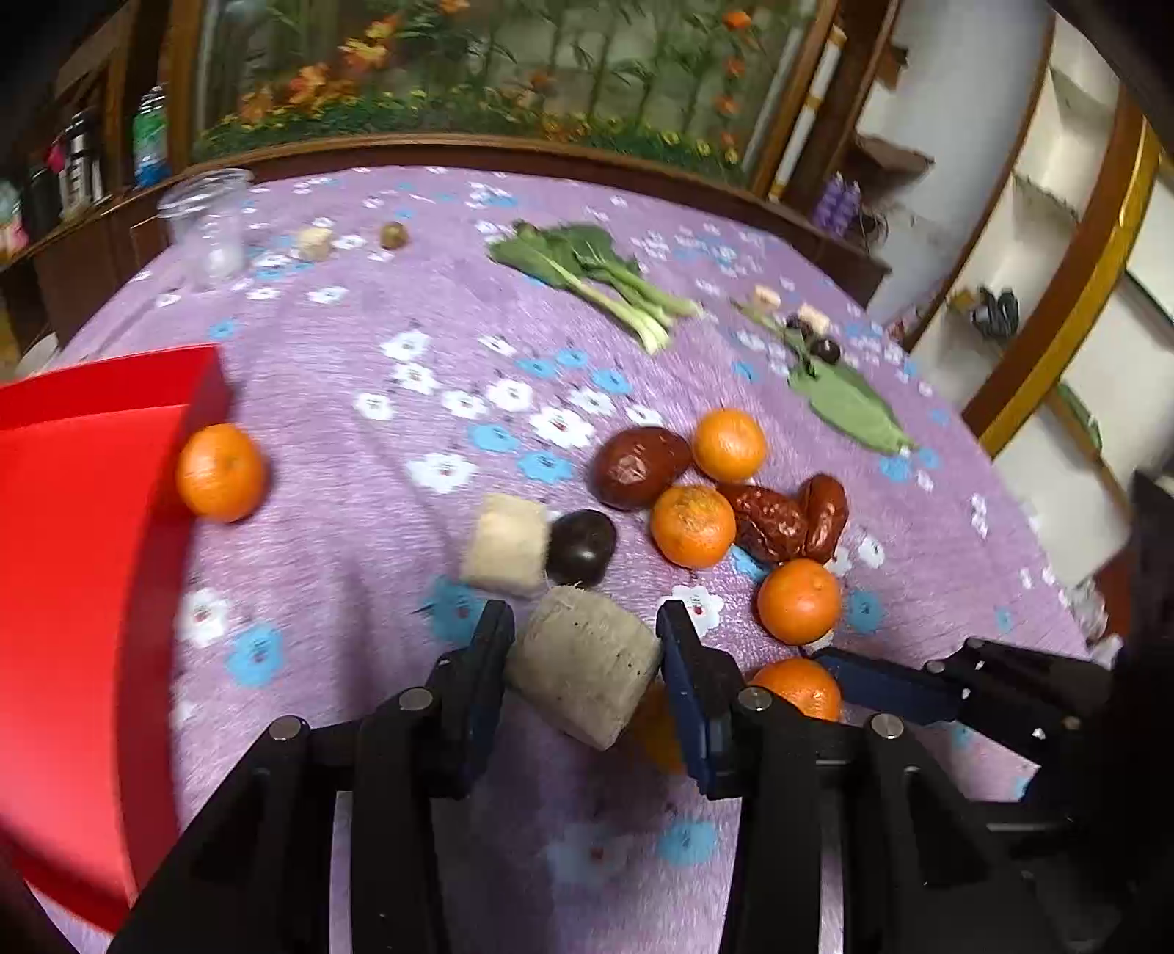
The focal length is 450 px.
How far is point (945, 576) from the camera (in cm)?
21.5
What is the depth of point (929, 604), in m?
0.20
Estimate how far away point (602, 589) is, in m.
0.16
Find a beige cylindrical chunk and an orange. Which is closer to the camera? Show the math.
Beige cylindrical chunk: pixel (585, 660), depth ≈ 10.1 cm
Orange: pixel (690, 525), depth ≈ 16.0 cm
Depths: 10.1 < 16.0
Closer to the camera: beige cylindrical chunk
